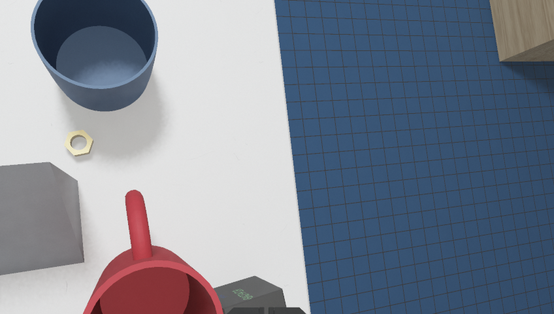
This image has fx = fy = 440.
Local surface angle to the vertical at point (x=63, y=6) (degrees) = 1 degree
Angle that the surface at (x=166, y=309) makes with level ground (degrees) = 0 degrees
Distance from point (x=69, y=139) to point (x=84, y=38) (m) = 0.07m
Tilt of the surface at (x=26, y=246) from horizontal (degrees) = 64 degrees
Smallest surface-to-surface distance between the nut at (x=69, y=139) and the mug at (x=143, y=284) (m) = 0.05m
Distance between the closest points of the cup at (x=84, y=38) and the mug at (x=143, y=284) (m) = 0.06m
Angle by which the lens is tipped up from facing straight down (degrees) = 20 degrees
